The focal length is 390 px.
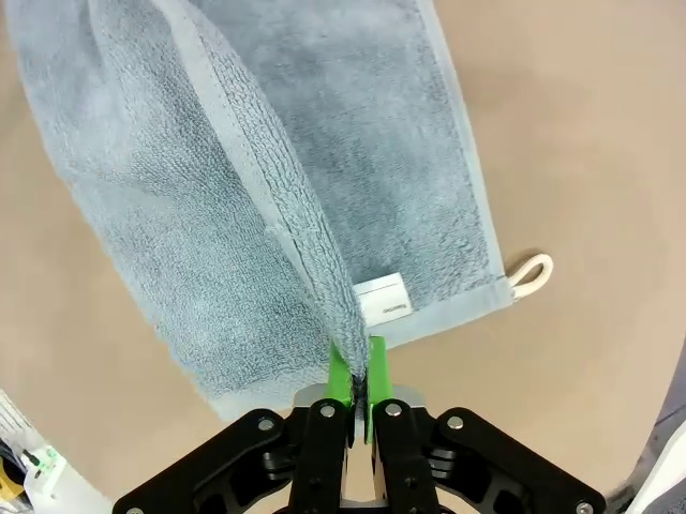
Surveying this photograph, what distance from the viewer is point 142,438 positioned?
250mm

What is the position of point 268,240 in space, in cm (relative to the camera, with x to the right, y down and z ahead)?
(-3.7, -1.0, 18.5)

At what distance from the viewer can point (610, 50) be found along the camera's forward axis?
0.509 feet

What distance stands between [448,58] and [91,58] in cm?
16.4

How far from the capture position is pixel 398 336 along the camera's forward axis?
0.221 metres

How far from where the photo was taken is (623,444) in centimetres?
32.6

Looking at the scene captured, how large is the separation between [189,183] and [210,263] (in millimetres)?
43

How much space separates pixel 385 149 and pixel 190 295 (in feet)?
0.412

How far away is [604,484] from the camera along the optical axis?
0.370m

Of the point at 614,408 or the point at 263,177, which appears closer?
the point at 263,177

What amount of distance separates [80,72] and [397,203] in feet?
0.547

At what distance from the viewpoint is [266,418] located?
0.322 feet

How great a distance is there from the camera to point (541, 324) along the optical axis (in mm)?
228

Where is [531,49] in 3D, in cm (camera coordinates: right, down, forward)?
(9.2, -10.5, 15.6)

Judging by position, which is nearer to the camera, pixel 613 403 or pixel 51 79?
pixel 51 79

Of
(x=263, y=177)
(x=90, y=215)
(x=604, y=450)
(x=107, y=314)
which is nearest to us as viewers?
(x=263, y=177)

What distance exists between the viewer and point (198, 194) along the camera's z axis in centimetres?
17.3

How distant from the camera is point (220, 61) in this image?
0.391ft

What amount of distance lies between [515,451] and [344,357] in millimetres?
65

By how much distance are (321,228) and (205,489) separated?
9.0 cm

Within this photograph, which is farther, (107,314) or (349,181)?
(107,314)

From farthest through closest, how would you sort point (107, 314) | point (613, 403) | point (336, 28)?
point (613, 403), point (107, 314), point (336, 28)

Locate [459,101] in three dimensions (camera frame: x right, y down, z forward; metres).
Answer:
(0.054, -0.076, 0.167)
